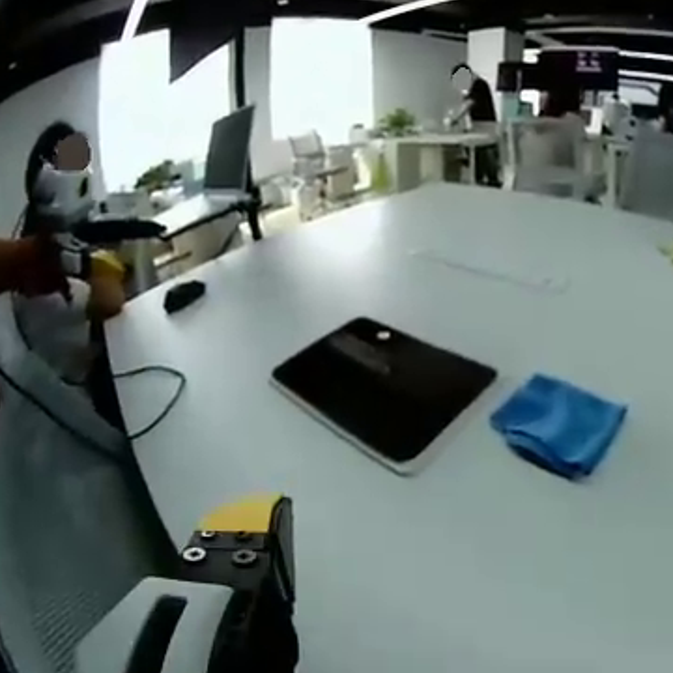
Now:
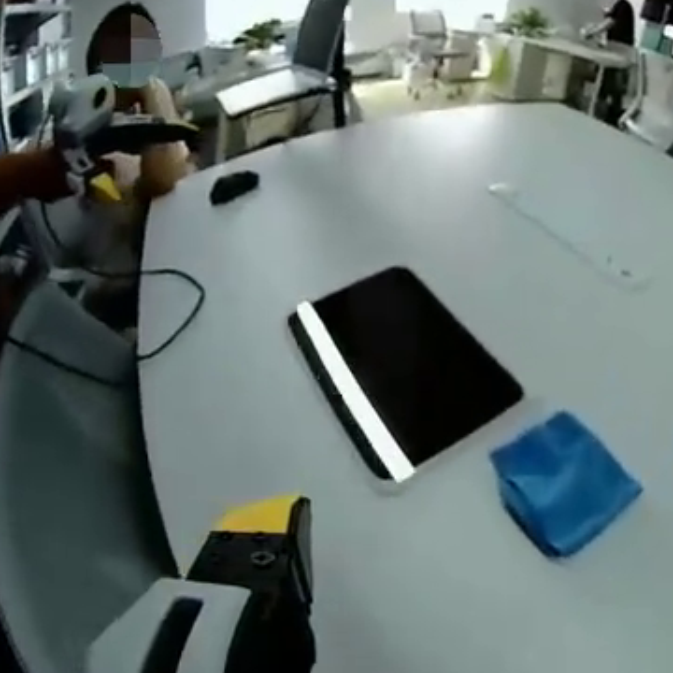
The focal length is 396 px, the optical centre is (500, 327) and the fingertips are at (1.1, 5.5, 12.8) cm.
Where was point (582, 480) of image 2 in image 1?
[573, 413]
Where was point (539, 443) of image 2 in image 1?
[525, 399]
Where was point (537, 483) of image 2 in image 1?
[537, 424]
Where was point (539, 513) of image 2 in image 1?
[548, 442]
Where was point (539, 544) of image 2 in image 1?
[555, 469]
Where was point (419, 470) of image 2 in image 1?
[429, 448]
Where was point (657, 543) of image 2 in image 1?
[659, 445]
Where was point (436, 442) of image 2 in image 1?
[436, 426]
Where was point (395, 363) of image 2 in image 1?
[381, 383]
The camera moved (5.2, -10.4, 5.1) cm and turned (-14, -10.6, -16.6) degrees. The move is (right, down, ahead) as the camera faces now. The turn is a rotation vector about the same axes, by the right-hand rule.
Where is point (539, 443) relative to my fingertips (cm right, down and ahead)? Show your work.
Match in image 1: (525, 399)
Lens distortion: small
With the camera's turn undone = (525, 399) rotated by (14, 10.6, 16.6) degrees = (590, 318)
Shift in y = 318 - 443 = -125 px
Pixels from centre = 318 - 327 = -9 px
Depth = (focal length × move down - pixels from centre × move ahead) / shift = (396 × (-10.4) - (-9) × 5.1) / (-125) = (-4118.4 - (-45.9)) / (-125) = -4072.5 / (-125) = 32.6 cm
Right of the camera ≈ 3.3 cm
Down from the camera ≈ 10.0 cm
Offset = (right, down, depth) - fingertips = (3.3, 10.0, 32.6) - (1.1, 5.5, 12.8) = (2.2, 4.5, 19.8) cm
Between the fingers? no
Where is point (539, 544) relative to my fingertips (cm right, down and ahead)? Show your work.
Match in image 1: (555, 469)
Lens distortion: too large to triangulate
Depth ≈ 26.6 cm
Right of the camera ≈ 2.9 cm
Down from the camera ≈ 16.5 cm
Offset = (right, down, depth) - fingertips = (2.9, 16.5, 26.6) - (1.1, 5.5, 12.8) = (1.8, 11.0, 13.8) cm
Between the fingers? no
